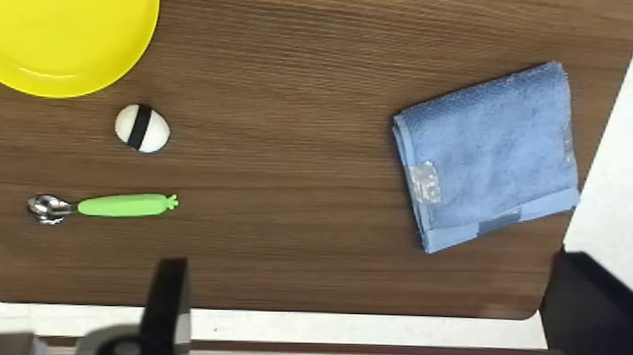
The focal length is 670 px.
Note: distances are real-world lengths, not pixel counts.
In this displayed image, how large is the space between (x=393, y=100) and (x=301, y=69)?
0.096 metres

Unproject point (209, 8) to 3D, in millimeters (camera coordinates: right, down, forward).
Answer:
(-94, -148, 581)

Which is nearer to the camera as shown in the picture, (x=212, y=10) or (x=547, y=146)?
(x=212, y=10)

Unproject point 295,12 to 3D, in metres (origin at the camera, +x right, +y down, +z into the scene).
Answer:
(-0.020, -0.146, 0.596)

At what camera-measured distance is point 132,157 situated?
631mm

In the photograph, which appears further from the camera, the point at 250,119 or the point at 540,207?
the point at 540,207

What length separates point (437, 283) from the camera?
0.758m

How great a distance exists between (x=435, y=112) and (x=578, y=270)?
0.505 m

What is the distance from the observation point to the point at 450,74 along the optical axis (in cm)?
64.8

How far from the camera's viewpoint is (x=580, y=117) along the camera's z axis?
2.288 ft

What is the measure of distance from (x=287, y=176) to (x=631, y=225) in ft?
4.154

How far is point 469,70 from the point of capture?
2.132ft

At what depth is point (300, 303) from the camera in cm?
74.1

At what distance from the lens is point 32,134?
0.601 metres

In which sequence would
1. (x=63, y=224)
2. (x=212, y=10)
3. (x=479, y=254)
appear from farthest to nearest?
1. (x=479, y=254)
2. (x=63, y=224)
3. (x=212, y=10)

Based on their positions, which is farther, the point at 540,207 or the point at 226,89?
the point at 540,207

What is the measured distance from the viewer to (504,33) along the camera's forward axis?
640 mm

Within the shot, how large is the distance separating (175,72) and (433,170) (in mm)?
266

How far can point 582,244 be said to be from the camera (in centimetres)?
165.9

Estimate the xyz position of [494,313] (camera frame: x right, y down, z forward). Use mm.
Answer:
(207, 160, 793)

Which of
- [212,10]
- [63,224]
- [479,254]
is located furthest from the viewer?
[479,254]

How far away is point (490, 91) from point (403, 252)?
195mm

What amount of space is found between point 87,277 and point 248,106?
0.840 feet
